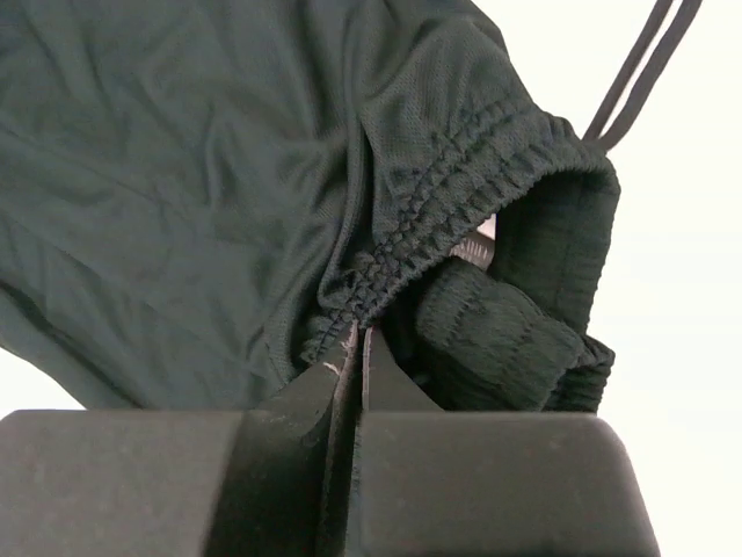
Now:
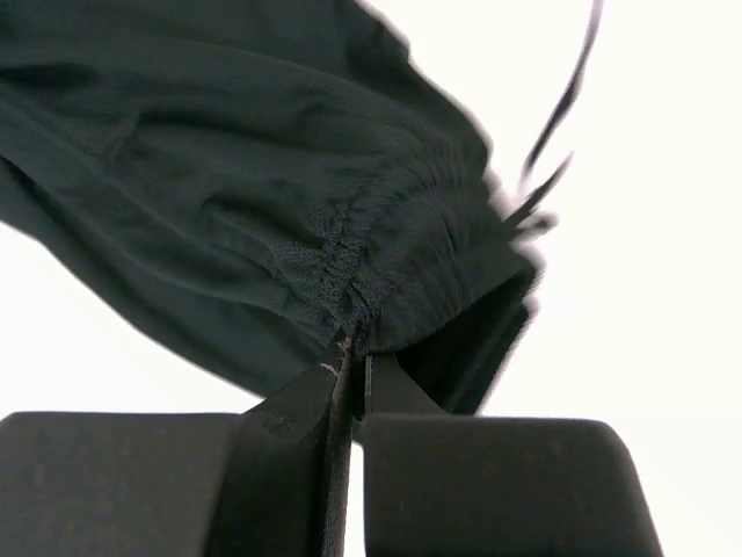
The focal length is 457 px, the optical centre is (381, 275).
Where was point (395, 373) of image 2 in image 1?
on the gripper
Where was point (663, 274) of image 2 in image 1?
out of view
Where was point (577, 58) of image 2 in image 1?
out of view
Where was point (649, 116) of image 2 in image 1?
out of view
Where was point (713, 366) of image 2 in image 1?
out of view
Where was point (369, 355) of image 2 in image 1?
on the gripper
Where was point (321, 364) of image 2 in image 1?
on the gripper
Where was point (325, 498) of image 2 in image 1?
on the gripper
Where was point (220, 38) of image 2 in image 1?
out of view
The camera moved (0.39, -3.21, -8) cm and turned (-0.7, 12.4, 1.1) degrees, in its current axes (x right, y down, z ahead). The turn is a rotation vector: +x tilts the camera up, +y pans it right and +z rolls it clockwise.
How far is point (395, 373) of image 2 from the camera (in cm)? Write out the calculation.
In image 1: it moves with the camera, so can't triangulate
Depth ≈ 10.1 cm
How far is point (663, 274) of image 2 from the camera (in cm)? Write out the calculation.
In image 1: out of view, so can't triangulate
Depth ≈ 27.0 cm
